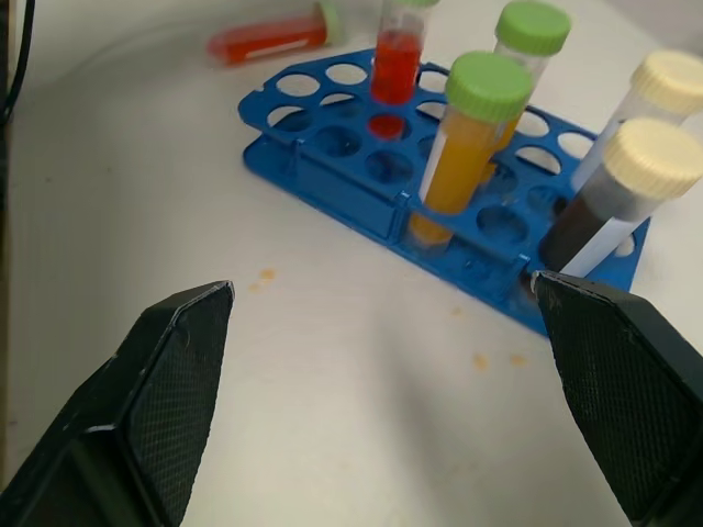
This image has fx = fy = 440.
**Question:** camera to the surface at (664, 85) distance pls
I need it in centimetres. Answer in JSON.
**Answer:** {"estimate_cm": 18.8}

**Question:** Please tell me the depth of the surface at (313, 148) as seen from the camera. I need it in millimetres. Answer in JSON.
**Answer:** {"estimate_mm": 243}

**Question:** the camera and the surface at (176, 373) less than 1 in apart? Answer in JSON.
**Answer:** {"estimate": false}

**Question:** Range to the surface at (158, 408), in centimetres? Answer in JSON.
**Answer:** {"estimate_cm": 6.3}

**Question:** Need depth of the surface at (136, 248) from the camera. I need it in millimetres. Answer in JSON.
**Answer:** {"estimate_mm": 249}

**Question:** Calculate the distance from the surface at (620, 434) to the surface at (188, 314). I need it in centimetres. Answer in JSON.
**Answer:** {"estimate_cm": 7.5}

